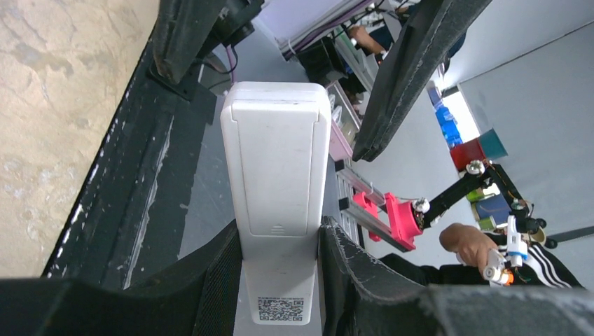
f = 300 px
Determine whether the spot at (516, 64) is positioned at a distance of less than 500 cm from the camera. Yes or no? yes
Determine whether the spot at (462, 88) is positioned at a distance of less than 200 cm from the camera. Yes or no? no
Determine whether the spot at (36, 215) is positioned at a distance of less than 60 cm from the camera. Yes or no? yes
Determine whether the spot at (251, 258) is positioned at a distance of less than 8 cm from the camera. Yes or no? no
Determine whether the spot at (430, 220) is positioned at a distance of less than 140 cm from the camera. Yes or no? yes
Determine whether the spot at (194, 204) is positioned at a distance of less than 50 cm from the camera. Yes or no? yes
